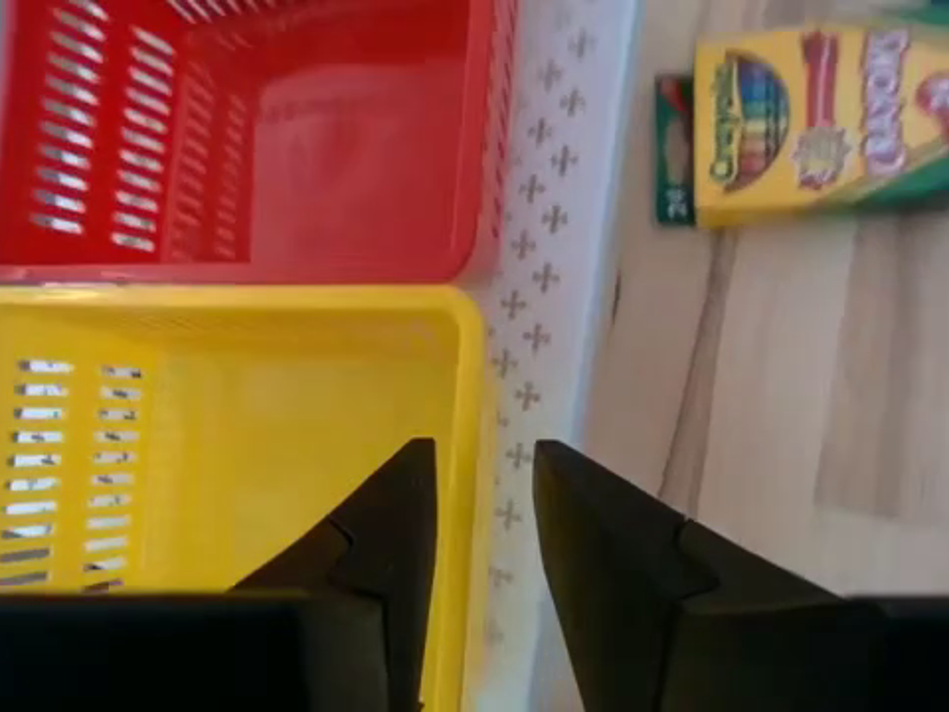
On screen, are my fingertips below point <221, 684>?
no

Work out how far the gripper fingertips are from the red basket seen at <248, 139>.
roughly 19.4 cm

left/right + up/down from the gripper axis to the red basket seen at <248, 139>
8.2 cm to the left and 5.2 cm up

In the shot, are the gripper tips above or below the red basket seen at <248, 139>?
below

